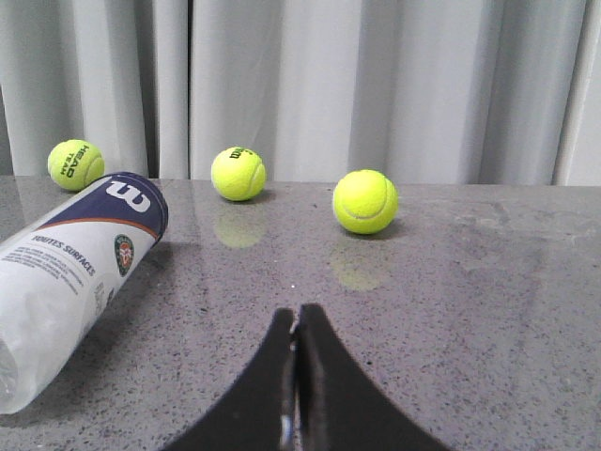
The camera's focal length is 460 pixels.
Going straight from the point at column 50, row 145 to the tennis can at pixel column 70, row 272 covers 49.2 cm.
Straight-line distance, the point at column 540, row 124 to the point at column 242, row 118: 41.7 cm.
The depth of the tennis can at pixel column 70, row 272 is 26.3 cm.
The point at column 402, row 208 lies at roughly 56.8 cm from the camera.
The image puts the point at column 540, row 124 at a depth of 65.1 cm.
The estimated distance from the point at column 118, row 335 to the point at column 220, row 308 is 7.0 cm.
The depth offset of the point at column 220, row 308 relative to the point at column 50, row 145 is -33.8 cm.
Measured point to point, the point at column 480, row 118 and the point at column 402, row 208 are 19.7 cm apart.
